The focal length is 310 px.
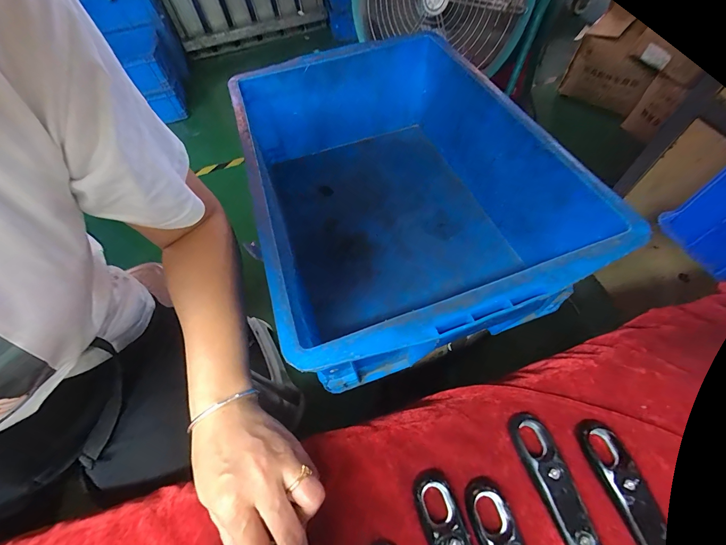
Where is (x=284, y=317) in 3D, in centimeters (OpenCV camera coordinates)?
(-6.9, 3.9, 26.9)

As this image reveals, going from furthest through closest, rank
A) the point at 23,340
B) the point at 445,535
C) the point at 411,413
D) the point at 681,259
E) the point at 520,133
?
the point at 681,259, the point at 520,133, the point at 411,413, the point at 445,535, the point at 23,340

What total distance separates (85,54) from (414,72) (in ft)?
1.733

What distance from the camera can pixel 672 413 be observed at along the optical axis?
0.266 meters

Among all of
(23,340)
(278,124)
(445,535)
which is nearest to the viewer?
(23,340)

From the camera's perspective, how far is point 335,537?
235mm

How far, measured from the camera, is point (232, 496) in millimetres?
206

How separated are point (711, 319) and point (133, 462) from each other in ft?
2.028

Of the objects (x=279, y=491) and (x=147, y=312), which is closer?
(x=279, y=491)

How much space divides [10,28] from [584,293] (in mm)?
1212

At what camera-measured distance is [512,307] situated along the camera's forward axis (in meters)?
0.259

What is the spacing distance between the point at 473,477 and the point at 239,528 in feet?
0.582

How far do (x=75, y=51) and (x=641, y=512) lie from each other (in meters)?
0.451

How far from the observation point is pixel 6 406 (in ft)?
0.759

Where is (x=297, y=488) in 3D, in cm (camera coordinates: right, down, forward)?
(-4.6, 15.3, 21.9)

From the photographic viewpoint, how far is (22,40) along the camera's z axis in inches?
5.51

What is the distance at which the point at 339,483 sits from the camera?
25.3 cm

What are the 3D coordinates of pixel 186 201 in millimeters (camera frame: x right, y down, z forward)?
(-146, -58, 256)

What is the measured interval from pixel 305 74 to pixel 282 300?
1.427 feet

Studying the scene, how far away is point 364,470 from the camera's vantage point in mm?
256

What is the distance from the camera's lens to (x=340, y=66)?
52.6 centimetres

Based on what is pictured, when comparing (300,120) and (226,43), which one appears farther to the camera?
(226,43)
